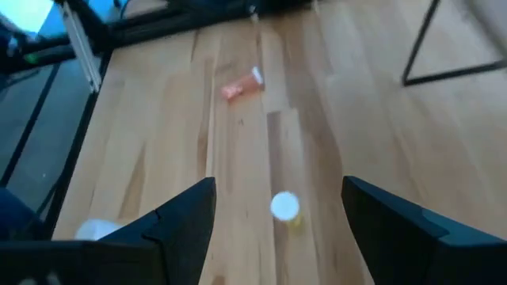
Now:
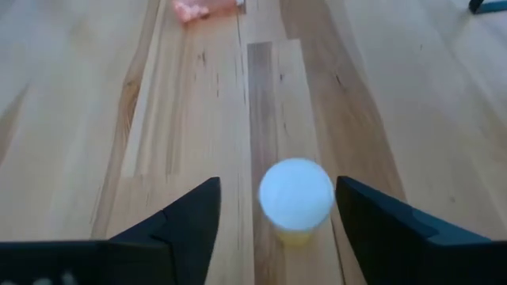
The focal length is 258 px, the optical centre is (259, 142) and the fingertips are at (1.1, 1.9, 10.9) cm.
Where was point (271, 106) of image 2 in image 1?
[280, 154]
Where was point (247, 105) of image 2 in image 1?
[267, 153]
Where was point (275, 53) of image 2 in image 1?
[282, 118]
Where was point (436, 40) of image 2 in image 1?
[379, 107]
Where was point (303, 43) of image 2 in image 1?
[299, 111]
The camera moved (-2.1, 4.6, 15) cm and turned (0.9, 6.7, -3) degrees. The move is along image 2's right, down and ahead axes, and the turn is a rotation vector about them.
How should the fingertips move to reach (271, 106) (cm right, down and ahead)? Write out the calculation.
Same point in image 1: (280, 154)
Lens distortion: small
Corrected for the turn = (280, 154) rotated by (-0.9, -6.7, 3) degrees = (249, 158)
Disparity in y = 158 − 106 = 52 px
Pixels from centre = 158 − 142 = 16 px
Depth = (focal length × move down − pixels from centre × move ahead) ÷ disparity = (258 × 4.6 − 16 × 15) ÷ 52 = (1186.8 − 240) ÷ 52 = 946.8 ÷ 52 = 18.2 cm
Right of the camera = (x − centre x) × depth ÷ focal length = (271 − 259) × 18.2 ÷ 258 = 0.8 cm
Down from the camera = (y − centre y) × depth ÷ focal length = (106 − 142) × 18.2 ÷ 258 = -2.5 cm
From the fingertips = (right, down, depth) − fingertips = (0.8, -2.5, 18.2) − (1.1, 1.9, 10.9) = (-0.3, -4.4, 7.3) cm
Between the fingers? no
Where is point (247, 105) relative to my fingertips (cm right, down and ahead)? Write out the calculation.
Same point in image 1: (267, 153)
Lens distortion: small
Corrected for the turn = (267, 153) rotated by (-0.9, -6.7, 3) degrees = (236, 157)
Disparity in y = 157 − 105 = 52 px
Pixels from centre = 157 − 142 = 15 px
Depth = (focal length × move down − pixels from centre × move ahead) ÷ disparity = (258 × 4.6 − 15 × 15) ÷ 52 = (1186.8 − 225) ÷ 52 = 961.8 ÷ 52 = 18.5 cm
Right of the camera = (x − centre x) × depth ÷ focal length = (247 − 259) × 18.5 ÷ 258 = -0.9 cm
Down from the camera = (y − centre y) × depth ÷ focal length = (105 − 142) × 18.5 ÷ 258 = -2.7 cm
From the fingertips = (right, down, depth) − fingertips = (-0.9, -2.7, 18.5) − (1.1, 1.9, 10.9) = (-2.0, -4.6, 7.6) cm
Between the fingers? no
